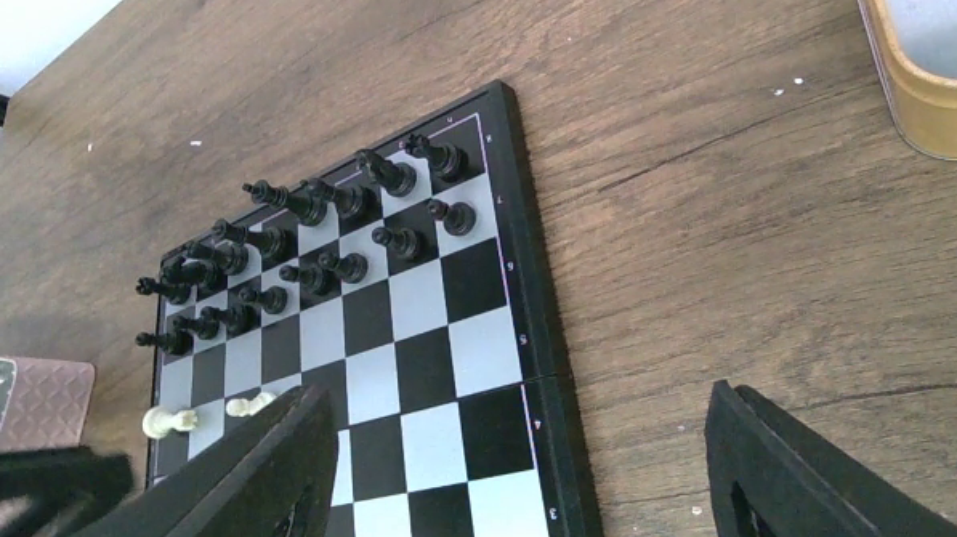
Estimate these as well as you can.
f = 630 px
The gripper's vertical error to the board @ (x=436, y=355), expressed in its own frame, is 10.8 cm down.
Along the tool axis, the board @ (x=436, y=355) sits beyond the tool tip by 14.9 cm.
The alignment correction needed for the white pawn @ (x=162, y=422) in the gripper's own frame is 20.4 cm left and 19.6 cm down.
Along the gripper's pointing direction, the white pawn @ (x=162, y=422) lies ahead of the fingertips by 19.4 cm.
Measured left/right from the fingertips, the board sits 3.6 cm left.
